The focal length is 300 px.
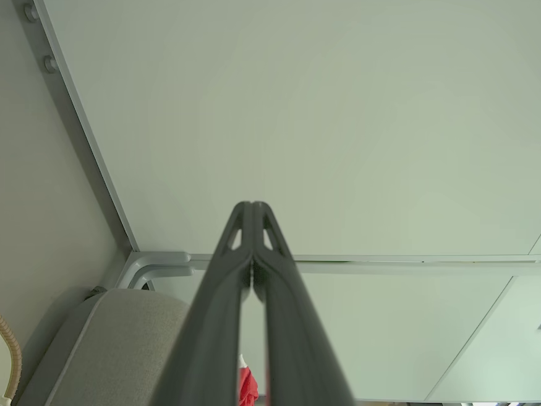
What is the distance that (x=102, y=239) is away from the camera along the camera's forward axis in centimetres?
81.4

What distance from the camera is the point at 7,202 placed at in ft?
1.669

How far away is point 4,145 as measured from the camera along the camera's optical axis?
501mm

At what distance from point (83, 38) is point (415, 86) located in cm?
65.9

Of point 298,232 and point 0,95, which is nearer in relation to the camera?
point 0,95

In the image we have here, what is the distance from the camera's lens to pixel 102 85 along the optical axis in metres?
0.593

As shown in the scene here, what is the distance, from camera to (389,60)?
57.7cm

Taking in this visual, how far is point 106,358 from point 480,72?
90.9 cm

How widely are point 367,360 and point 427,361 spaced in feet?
0.719

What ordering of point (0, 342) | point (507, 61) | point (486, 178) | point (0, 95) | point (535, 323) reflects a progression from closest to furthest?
point (0, 342)
point (0, 95)
point (507, 61)
point (486, 178)
point (535, 323)

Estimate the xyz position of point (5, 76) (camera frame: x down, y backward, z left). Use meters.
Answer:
(-0.238, -0.500, 0.498)

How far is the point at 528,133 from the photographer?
25.97 inches

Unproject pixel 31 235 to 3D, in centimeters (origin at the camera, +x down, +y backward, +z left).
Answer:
(6.7, -56.4, 48.7)

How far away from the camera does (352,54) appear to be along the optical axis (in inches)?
22.48

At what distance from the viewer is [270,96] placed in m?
0.619

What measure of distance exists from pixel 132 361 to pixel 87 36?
640mm

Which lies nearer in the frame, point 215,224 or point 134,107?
point 134,107

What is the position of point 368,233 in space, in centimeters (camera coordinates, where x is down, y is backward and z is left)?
(8.0, -84.2, -26.5)

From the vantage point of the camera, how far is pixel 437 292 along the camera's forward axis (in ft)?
3.098

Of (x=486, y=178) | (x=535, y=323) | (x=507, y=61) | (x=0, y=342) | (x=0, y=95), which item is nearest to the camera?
(x=0, y=342)

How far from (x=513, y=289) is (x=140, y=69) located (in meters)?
1.151

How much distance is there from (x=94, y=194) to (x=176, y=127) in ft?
1.101

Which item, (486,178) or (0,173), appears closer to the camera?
(0,173)
